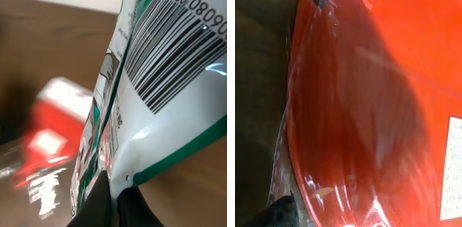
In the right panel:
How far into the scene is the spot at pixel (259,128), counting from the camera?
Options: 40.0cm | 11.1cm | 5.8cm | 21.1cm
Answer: 11.1cm
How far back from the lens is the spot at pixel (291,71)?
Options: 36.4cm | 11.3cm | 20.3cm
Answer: 11.3cm
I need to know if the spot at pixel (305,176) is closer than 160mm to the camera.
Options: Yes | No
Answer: Yes
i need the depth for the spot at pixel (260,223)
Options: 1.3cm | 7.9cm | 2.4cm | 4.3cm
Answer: 7.9cm
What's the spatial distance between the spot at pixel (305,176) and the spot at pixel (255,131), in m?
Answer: 0.022m
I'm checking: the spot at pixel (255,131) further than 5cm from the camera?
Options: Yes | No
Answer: Yes
